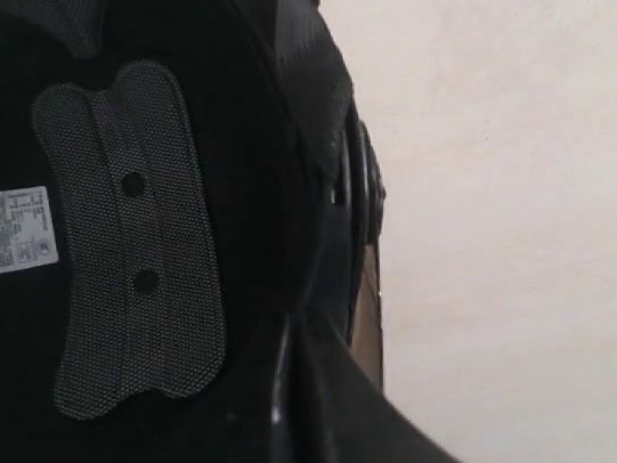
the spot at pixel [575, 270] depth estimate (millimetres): 272
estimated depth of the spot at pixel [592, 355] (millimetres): 259
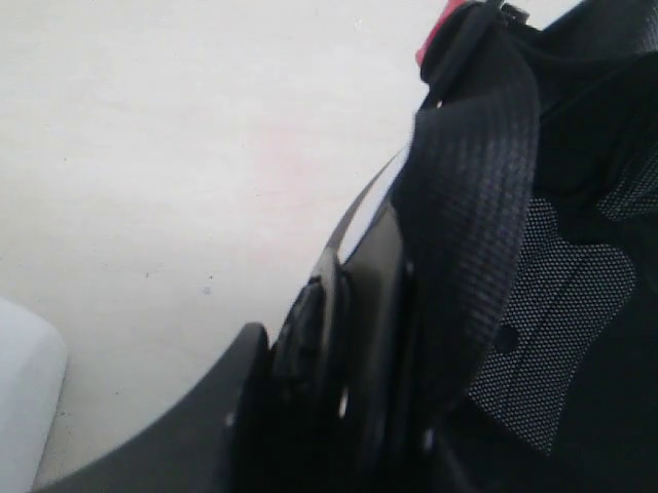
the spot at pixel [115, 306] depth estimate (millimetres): 274
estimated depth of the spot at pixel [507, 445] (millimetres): 70
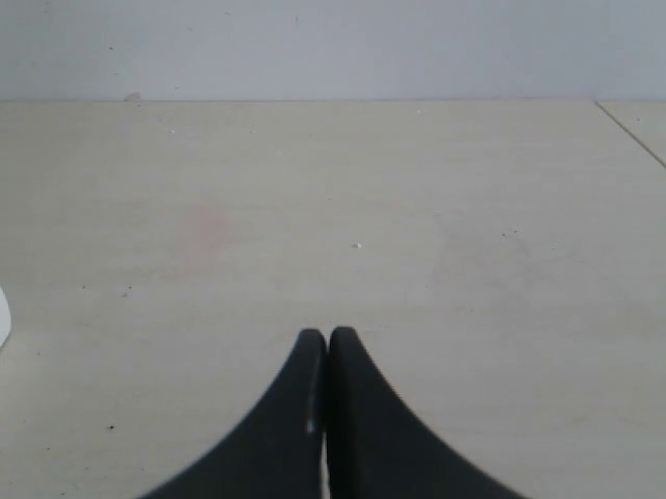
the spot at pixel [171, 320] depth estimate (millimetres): 353
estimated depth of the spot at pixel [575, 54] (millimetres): 641
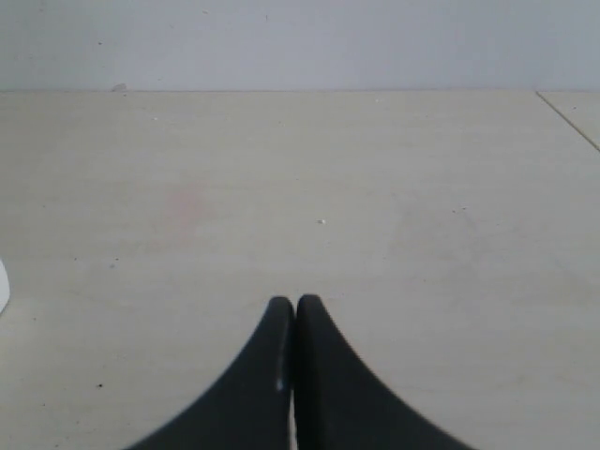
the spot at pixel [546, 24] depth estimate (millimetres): 620
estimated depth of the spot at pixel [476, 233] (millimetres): 408
